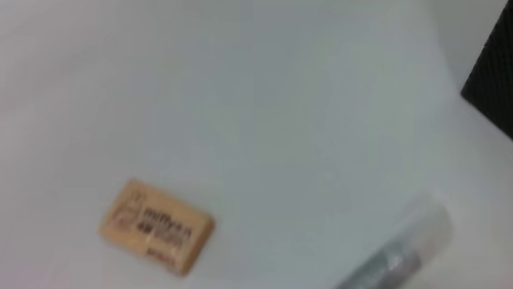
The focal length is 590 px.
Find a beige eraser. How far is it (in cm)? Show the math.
Location: (147, 221)
Edge pixels: (113, 204), (201, 248)
Apparent size = √((201 − 113)² + (248 − 204)²) = 98 px
Real size ≈ 3.3 cm
Depth = focal length × real size / apparent size = 590 × 3.3 / 98 = 19.9 cm
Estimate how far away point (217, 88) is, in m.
0.228
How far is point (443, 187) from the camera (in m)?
0.215
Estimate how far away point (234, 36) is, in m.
0.235
